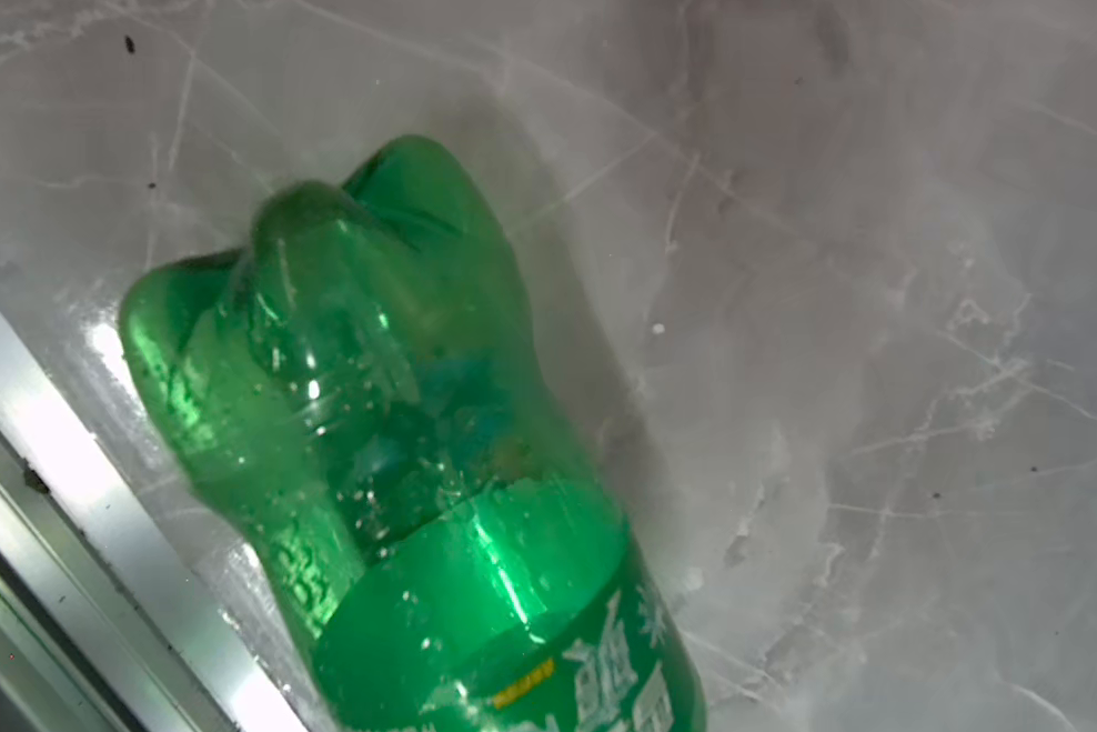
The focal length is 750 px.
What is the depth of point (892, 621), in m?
0.182
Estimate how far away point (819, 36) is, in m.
0.152
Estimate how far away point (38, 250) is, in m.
0.145
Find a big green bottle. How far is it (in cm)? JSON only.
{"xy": [330, 356], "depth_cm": 9.7}
